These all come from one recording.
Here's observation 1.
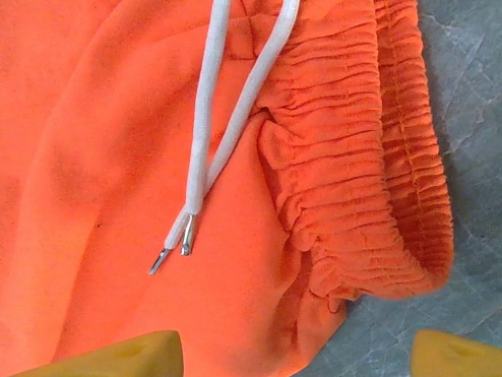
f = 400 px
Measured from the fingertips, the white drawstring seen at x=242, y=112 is 7.4 cm away.
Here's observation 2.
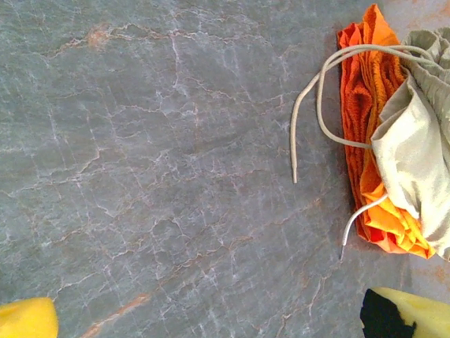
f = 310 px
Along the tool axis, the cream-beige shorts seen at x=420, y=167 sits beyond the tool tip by 24.7 cm.
